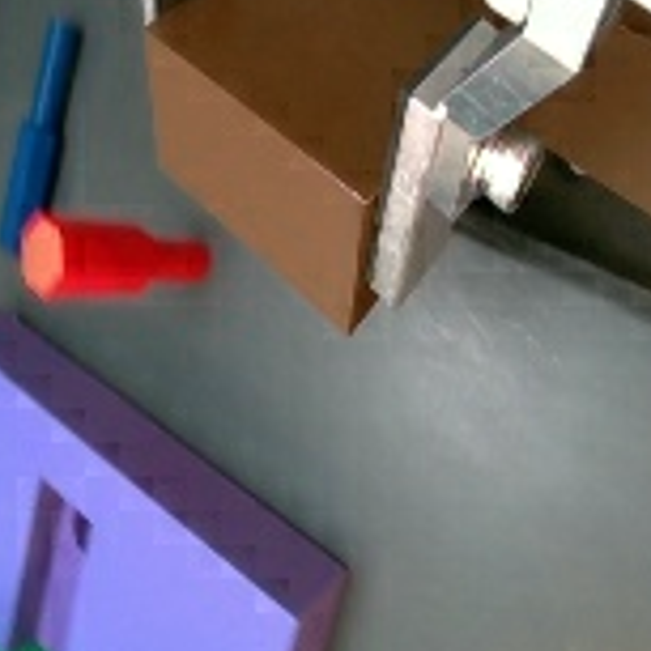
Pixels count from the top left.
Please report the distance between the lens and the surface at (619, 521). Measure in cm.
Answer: 25.7 cm from the camera.
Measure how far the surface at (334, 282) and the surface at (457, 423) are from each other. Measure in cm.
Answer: They're about 14.6 cm apart.
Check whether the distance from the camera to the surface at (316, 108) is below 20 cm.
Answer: Yep.
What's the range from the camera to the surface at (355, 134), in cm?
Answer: 14.1 cm, roughly.
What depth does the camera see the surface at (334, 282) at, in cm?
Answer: I'd say 14.7 cm.
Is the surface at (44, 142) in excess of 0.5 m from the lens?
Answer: Nope.
